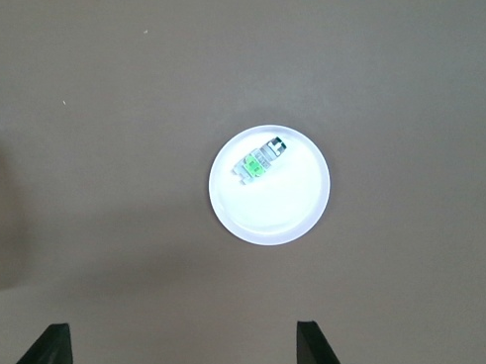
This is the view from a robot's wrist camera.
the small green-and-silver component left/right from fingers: 8.1 centimeters right
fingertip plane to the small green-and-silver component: 41.4 centimeters
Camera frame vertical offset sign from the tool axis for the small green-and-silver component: up
